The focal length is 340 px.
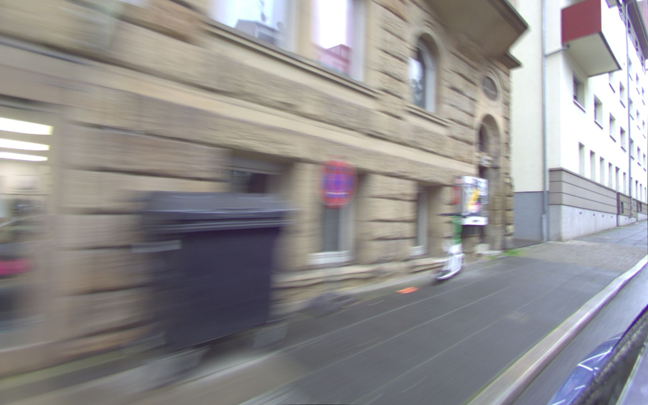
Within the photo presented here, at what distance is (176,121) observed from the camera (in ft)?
11.5

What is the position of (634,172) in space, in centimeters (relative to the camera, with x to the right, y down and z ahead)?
(2155, -168, 2296)

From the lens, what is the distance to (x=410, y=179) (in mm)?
6268

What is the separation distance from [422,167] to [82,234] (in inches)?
215

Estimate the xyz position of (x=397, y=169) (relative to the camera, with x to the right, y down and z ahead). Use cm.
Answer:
(138, -49, 595)

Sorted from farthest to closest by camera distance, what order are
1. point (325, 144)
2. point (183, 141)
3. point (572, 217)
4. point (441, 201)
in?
point (572, 217) > point (441, 201) > point (325, 144) > point (183, 141)

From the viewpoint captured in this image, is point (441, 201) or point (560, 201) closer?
point (441, 201)

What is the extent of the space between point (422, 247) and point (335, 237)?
7.68ft

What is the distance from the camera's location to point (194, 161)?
11.8 feet

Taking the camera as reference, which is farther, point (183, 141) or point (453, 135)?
point (453, 135)

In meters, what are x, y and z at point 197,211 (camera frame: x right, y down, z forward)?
(-0.92, 0.09, 2.53)

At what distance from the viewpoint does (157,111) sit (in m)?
3.41

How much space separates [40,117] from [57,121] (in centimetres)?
11

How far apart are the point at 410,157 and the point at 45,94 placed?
5315mm

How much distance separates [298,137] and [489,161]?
22.4 ft

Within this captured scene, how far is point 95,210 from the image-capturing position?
120 inches

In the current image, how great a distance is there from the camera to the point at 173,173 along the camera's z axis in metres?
3.51

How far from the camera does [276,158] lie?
471cm

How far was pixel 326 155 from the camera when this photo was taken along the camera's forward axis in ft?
15.4

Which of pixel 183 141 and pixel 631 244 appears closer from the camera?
pixel 183 141

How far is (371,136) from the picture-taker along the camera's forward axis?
5.63 metres

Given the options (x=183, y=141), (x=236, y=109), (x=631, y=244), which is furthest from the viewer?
(x=631, y=244)

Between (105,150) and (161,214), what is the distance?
123 centimetres
